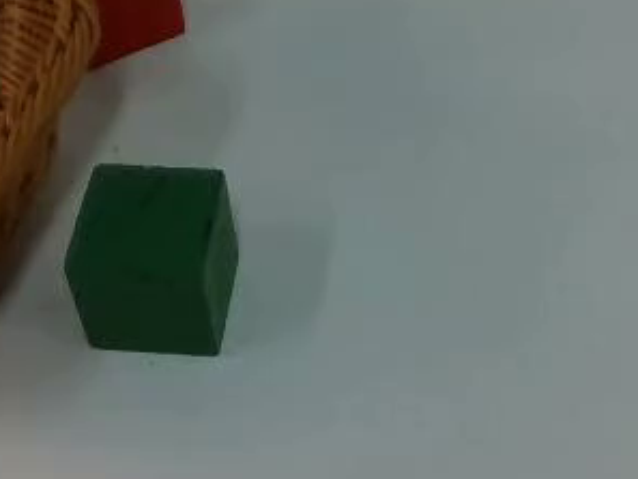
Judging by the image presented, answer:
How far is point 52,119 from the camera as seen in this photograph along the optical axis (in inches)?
19.27

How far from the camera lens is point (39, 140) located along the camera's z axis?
0.490 metres

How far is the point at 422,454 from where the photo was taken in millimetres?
444

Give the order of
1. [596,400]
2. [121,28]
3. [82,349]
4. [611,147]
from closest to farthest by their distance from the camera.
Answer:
[596,400], [82,349], [611,147], [121,28]

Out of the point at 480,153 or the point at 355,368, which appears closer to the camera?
the point at 355,368

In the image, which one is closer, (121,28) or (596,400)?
(596,400)

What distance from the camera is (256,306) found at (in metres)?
0.491

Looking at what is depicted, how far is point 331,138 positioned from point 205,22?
0.097m

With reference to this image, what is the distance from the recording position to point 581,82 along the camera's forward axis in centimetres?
55.7

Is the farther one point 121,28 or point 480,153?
point 121,28

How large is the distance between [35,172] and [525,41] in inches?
8.65

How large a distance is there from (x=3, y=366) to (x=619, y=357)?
0.223 meters

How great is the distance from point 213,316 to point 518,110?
16.9 centimetres

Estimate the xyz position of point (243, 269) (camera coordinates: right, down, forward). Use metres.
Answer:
(-0.029, 0.012, 0.502)

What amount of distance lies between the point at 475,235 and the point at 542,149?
5.4 cm

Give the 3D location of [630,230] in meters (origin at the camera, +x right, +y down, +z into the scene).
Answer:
(0.120, -0.003, 0.501)

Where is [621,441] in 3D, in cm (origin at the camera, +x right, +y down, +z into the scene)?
(10.2, 6.8, 44.1)

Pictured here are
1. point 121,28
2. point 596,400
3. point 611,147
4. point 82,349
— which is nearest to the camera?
point 596,400

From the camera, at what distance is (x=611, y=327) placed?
47.2cm

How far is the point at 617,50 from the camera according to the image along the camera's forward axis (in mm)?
568

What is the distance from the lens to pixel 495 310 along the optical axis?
481mm

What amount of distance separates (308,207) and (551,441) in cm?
14.0

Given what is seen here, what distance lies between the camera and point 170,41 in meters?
0.592
